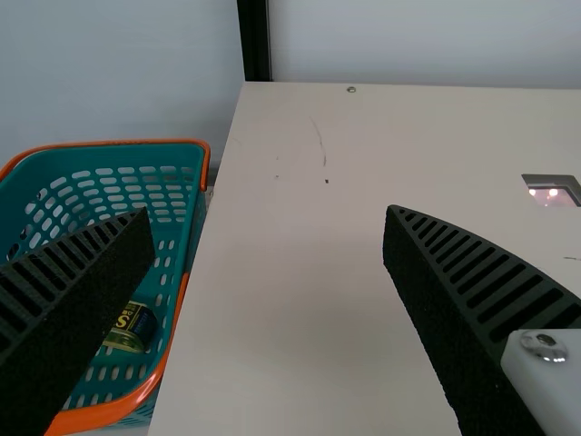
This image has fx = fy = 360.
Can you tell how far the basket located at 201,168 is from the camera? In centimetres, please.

46.4 cm

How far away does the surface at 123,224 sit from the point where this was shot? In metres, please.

0.117 m

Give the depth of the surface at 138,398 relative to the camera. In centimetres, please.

27.3 cm

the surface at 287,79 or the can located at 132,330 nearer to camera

the can located at 132,330

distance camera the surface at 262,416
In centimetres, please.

25.1 cm

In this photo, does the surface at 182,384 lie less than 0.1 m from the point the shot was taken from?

no

